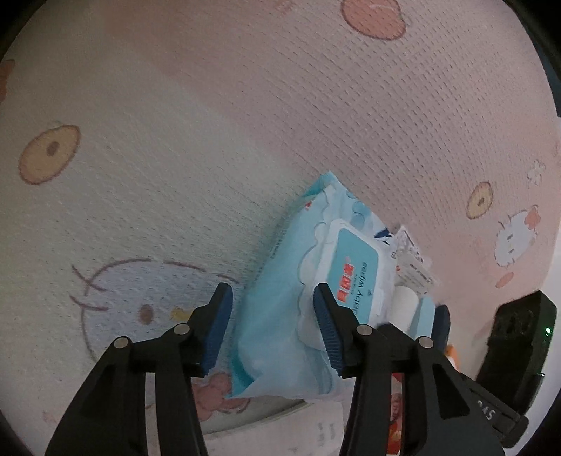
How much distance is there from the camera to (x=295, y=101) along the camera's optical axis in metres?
0.170

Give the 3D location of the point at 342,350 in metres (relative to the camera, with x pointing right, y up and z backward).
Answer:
(0.026, -0.046, -0.074)

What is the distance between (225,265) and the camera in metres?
0.140

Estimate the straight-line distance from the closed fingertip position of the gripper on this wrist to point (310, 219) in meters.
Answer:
0.049

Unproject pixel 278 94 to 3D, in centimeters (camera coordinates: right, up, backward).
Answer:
(0.1, 12.7, -16.8)

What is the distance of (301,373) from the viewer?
0.329 feet

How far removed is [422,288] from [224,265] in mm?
243

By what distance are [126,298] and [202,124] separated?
0.146m

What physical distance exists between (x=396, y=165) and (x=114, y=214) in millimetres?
248

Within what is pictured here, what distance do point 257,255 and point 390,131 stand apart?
0.561 ft

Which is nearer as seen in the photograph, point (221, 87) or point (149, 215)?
point (149, 215)

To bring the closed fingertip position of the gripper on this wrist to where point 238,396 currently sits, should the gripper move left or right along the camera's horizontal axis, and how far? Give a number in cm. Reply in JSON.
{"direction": "left", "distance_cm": 2.0}

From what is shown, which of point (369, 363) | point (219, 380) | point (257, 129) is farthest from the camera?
point (257, 129)

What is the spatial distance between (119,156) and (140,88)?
0.263 feet

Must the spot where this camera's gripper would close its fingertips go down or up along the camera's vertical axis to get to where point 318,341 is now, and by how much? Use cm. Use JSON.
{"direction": "down", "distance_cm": 2.7}

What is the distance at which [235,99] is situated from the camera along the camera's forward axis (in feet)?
0.566

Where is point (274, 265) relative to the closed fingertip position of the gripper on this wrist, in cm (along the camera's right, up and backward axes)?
(-0.1, 1.6, 0.7)

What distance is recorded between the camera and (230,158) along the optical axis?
0.167 meters

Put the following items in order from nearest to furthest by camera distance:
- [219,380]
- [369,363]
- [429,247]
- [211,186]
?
[369,363] → [219,380] → [211,186] → [429,247]

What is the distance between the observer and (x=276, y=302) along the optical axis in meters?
0.114

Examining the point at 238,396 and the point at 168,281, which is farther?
the point at 168,281

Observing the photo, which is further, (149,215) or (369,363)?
(149,215)

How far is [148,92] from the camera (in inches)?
5.39

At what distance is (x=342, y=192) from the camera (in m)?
0.158

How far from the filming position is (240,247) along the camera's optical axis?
150 millimetres

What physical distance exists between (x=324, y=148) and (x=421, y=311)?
0.776 feet

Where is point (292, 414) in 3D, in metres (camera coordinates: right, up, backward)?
(0.012, -0.136, -0.120)
